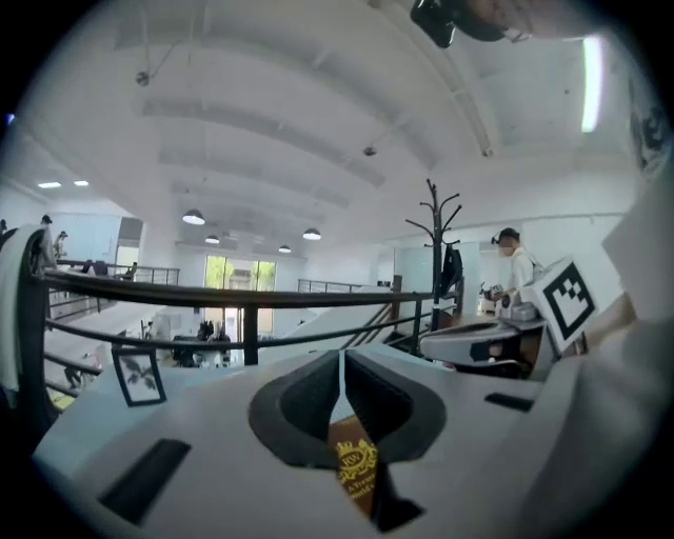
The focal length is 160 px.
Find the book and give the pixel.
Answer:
(356, 468)

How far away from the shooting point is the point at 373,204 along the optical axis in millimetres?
4223

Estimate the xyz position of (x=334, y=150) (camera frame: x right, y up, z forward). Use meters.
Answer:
(-0.116, 2.569, 2.894)

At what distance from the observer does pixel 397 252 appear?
4764 mm

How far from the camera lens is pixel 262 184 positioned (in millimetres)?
3828

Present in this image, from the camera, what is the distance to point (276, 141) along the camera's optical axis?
2.592 m

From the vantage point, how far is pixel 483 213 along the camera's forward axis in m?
2.300

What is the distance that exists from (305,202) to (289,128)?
249.3 cm

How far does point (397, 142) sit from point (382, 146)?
309 mm

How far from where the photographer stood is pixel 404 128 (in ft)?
6.848

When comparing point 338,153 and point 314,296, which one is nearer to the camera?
point 314,296

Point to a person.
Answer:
(515, 267)

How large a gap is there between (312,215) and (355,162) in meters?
2.737

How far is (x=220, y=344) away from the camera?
53.2 centimetres

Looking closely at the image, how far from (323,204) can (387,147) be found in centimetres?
274.4

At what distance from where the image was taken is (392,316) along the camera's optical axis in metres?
3.297

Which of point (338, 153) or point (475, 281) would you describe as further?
point (475, 281)

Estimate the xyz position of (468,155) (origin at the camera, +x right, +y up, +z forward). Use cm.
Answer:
(255.9, 231.0, 222.1)

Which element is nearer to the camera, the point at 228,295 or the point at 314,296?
the point at 228,295
